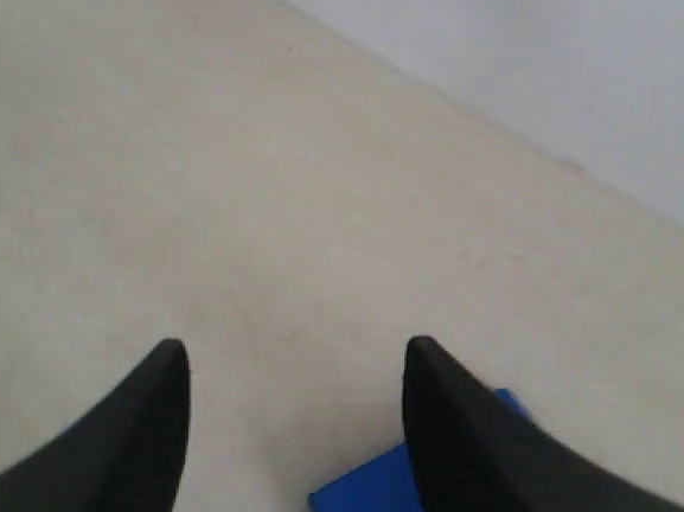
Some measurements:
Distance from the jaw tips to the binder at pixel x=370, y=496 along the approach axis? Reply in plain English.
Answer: Ignoring sideways offset, the binder at pixel x=370, y=496 is ahead of the fingertips along the approach axis by 16.4 centimeters.
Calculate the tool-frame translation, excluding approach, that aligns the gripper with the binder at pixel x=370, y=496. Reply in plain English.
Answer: To center the binder at pixel x=370, y=496 on the tool axis, the gripper moves 4.2 centimeters to the right and 19.8 centimeters down.
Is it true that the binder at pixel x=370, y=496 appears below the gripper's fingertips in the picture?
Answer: Yes.
